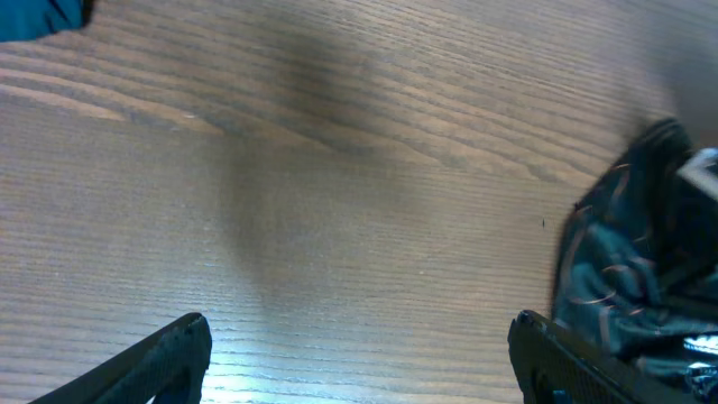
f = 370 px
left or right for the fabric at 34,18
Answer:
left
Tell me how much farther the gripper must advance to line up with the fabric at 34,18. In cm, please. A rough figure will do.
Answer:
17 cm
